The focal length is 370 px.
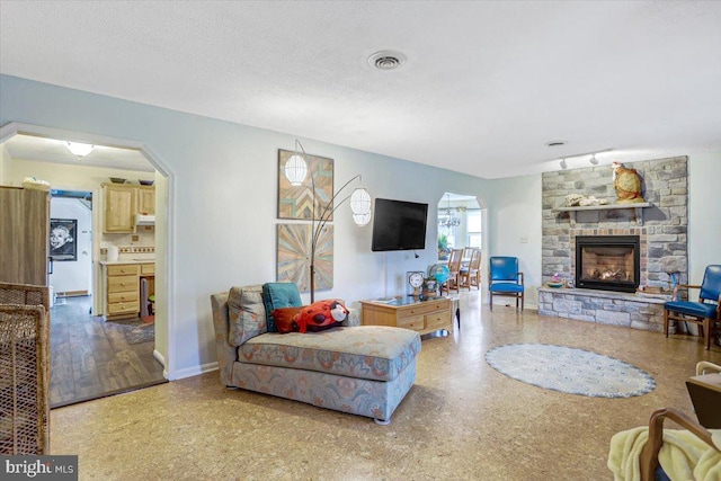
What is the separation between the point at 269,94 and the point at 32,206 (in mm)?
1993

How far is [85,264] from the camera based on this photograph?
8.33m

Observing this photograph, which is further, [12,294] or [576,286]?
[576,286]

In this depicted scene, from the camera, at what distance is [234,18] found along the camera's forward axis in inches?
76.1

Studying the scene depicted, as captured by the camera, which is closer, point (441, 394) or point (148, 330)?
point (441, 394)

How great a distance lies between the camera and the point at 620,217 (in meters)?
5.71

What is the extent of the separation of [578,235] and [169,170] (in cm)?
609

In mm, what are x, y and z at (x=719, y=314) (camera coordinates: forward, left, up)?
(4172, -4095, -849)

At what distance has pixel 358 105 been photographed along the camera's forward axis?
10.4ft

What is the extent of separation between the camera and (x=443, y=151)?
4867 millimetres

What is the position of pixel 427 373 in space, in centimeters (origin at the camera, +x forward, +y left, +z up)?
(346, -63, -126)

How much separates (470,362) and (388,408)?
1588 millimetres

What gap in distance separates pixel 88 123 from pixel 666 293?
279 inches

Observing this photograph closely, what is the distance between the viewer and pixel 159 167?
3.26 metres

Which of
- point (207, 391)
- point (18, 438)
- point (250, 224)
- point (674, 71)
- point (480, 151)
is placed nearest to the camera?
point (18, 438)

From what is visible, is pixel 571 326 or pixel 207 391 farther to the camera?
pixel 571 326

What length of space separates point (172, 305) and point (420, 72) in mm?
2849

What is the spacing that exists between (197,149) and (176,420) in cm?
231

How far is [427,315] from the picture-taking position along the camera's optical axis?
4570 millimetres

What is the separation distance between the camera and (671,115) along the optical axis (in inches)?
134

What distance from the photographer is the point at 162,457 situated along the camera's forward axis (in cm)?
213

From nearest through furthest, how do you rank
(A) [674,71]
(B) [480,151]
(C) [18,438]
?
(C) [18,438], (A) [674,71], (B) [480,151]

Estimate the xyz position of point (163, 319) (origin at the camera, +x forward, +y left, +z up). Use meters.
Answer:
(3.55, 1.91, -0.77)
